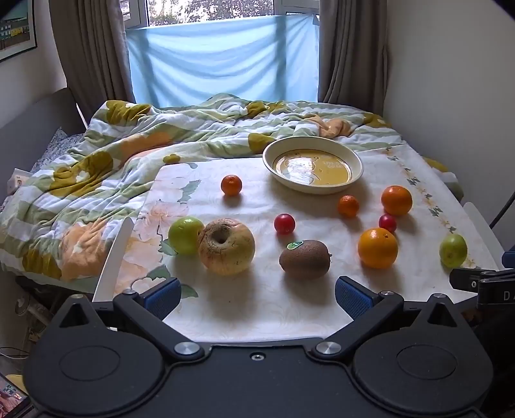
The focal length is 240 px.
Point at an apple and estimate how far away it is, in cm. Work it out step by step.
Position in the image: (226, 243)
Edge pixels: (222, 218), (230, 274)
Span in the image = √((230 - 222)² + (274 - 218)²) = 57 px
Real span ≈ 6.8 cm
Distance = focal length × real span / span in the image = 240 × 6.8 / 57 = 28.6 cm
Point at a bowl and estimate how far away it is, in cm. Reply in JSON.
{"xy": [288, 144], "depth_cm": 51.2}
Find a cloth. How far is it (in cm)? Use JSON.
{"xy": [340, 29], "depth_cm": 103.1}
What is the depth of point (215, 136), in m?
0.95
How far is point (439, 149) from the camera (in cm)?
88.2
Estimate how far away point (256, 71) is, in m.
1.39
